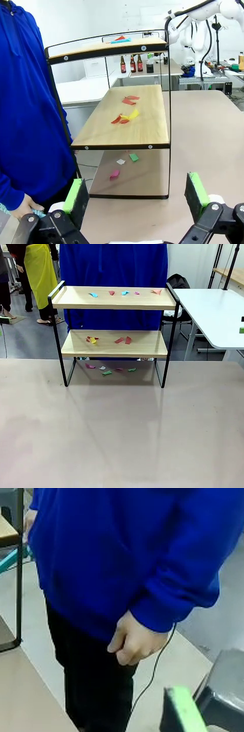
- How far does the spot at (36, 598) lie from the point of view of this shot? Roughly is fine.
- 2000 mm
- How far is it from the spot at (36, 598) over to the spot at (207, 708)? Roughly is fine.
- 1115 mm
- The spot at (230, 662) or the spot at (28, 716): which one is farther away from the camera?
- the spot at (230, 662)
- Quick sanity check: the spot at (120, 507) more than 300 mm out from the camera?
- yes
